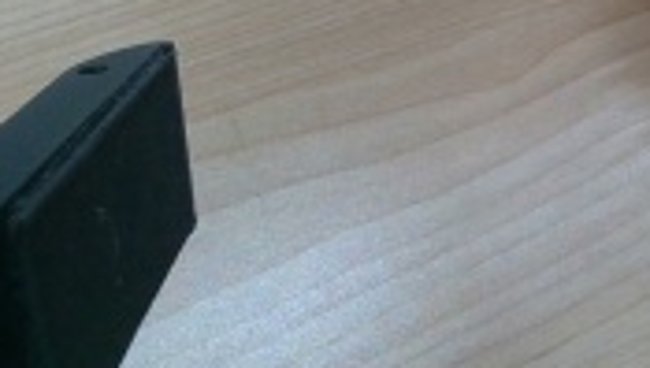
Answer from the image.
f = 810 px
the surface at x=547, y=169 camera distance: 0.201 m
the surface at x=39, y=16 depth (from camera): 0.221 m
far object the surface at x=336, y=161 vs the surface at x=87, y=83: The surface at x=336, y=161
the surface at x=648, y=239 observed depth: 0.193 m
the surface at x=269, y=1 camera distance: 0.223 m
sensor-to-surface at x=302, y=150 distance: 0.204 m
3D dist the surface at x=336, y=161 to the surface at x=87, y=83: 0.110 m
